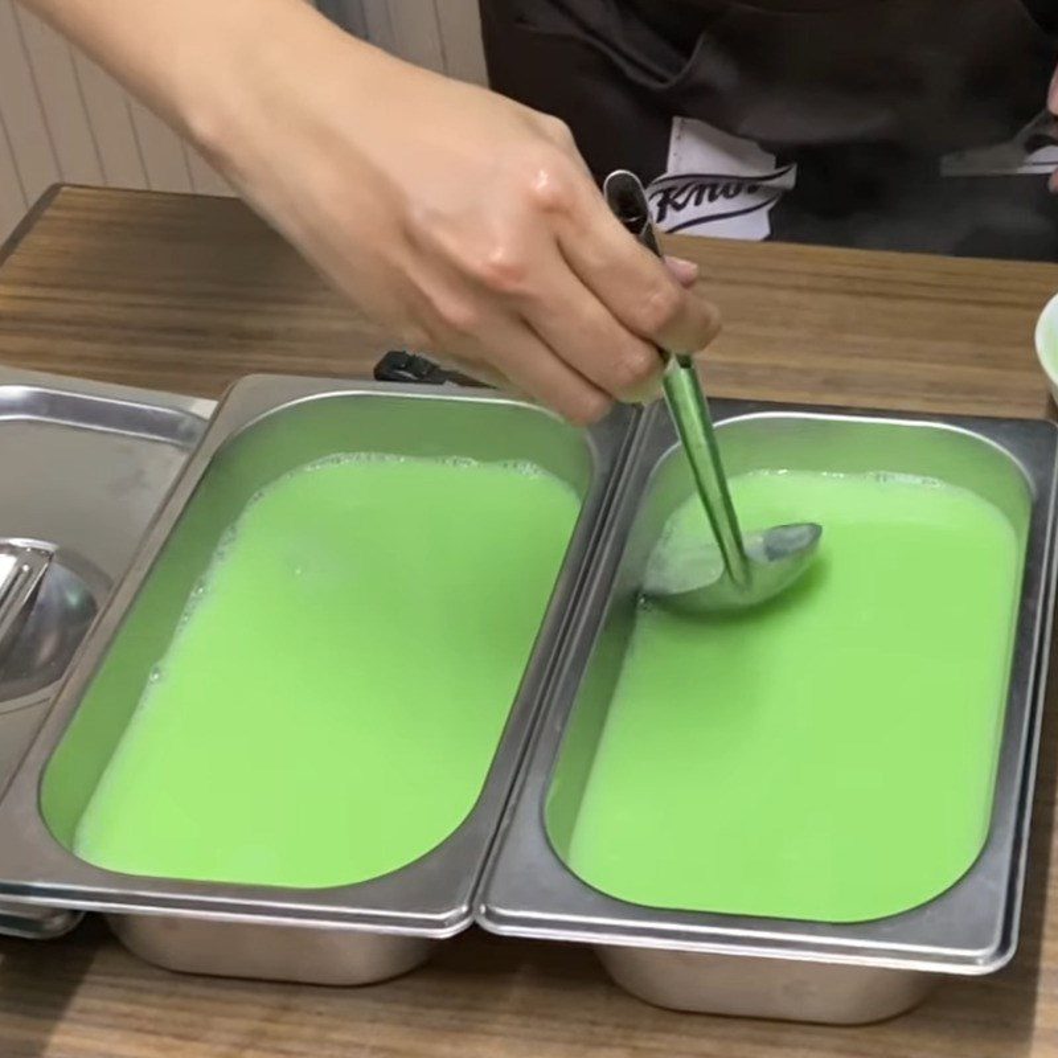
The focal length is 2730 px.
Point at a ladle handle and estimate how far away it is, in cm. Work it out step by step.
Position in the image: (687, 396)
Edge pixels: (619, 169), (742, 586)
Size in the image = sqrt((742 - 619)^2 + (586 - 169)^2) = 435 px
Real size: about 17.5 cm
Distance = focal length * real size / size in the image = 2730 * 17.5 / 435 = 109.8 cm
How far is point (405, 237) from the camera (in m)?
1.00
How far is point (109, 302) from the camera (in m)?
1.38
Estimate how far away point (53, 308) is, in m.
1.38
